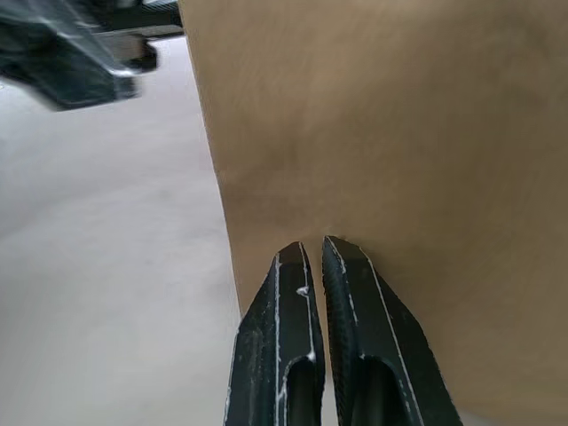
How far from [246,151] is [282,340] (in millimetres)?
54

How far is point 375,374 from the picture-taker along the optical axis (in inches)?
2.37

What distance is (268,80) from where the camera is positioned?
93mm

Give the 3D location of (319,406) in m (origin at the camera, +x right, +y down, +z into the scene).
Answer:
(0.007, 0.035, 0.062)

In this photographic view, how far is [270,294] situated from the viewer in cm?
7.2

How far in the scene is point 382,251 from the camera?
0.302ft

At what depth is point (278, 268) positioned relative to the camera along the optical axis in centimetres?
7.8

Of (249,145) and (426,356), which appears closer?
(426,356)

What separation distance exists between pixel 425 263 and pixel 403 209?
1.6 cm

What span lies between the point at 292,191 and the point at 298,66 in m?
0.033

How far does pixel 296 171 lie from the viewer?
96mm

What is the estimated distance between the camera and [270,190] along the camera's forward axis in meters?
0.099

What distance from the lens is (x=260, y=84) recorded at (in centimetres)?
9.4

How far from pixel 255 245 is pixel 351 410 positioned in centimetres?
5.6

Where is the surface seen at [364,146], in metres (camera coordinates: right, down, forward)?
(0.021, -0.017, 0.088)

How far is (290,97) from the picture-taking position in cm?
9.4

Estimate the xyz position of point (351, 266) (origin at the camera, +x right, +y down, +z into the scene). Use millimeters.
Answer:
(16, 12, 76)

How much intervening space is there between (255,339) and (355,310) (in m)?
0.020

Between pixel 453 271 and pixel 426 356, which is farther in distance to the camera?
pixel 453 271
